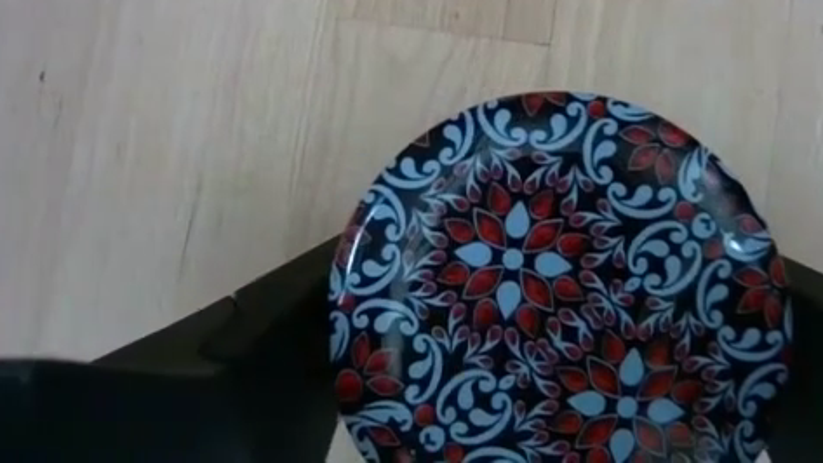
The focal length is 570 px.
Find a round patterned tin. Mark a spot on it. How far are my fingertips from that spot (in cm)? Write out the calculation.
Where the fingertips would meet: at (535, 254), depth: about 11.0 cm
Round patterned tin: at (561, 308), depth: about 7.2 cm
Ahead = object depth - fingertip depth = 7.2 - 11.0 = -3.8 cm
Right of the fingertips: about 0.0 cm
Down from the fingertips: about 0.0 cm
Straight-line distance = sqrt(ahead^2 + right^2 + down^2) = sqrt((-3.8)^2 + 0.0^2 + 0.0^2) = 3.8 cm
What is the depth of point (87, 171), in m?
0.117
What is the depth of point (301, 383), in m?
0.075
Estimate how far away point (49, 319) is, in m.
0.115
